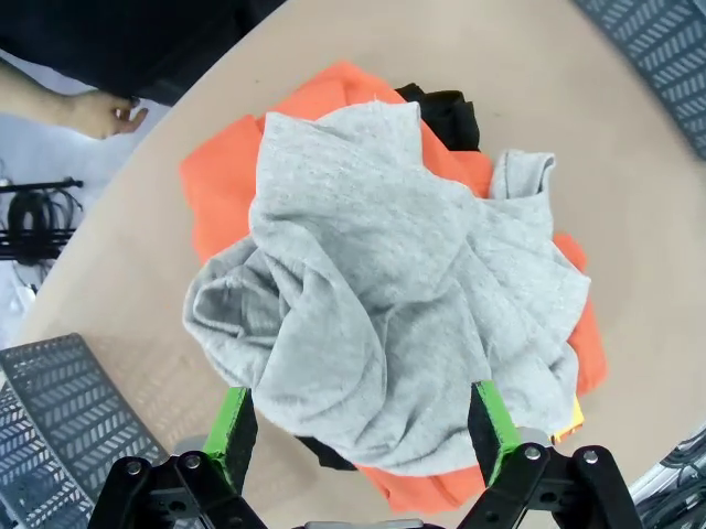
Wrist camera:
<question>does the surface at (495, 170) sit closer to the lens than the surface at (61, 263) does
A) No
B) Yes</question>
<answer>B) Yes</answer>
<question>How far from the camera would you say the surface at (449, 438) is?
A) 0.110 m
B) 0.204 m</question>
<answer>B) 0.204 m</answer>
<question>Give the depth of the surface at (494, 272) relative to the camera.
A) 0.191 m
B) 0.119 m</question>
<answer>A) 0.191 m</answer>
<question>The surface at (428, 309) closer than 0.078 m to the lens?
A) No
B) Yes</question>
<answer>A) No</answer>
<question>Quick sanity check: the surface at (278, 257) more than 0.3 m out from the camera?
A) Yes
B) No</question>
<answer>B) No</answer>
